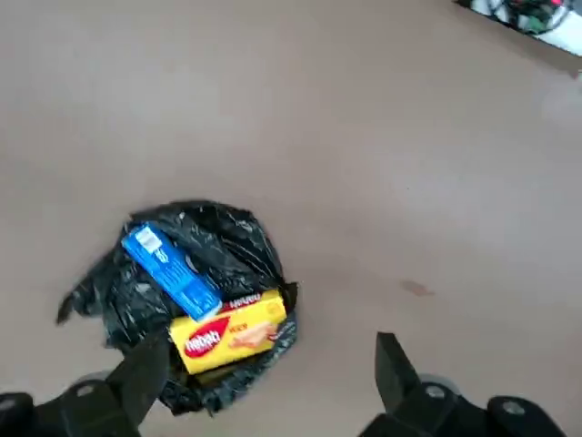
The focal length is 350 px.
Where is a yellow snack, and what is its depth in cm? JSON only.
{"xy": [241, 331], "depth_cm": 61.7}
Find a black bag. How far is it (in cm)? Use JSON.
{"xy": [227, 246], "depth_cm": 58.6}
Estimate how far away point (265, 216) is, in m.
0.615
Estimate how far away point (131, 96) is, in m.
0.560
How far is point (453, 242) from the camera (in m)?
0.653
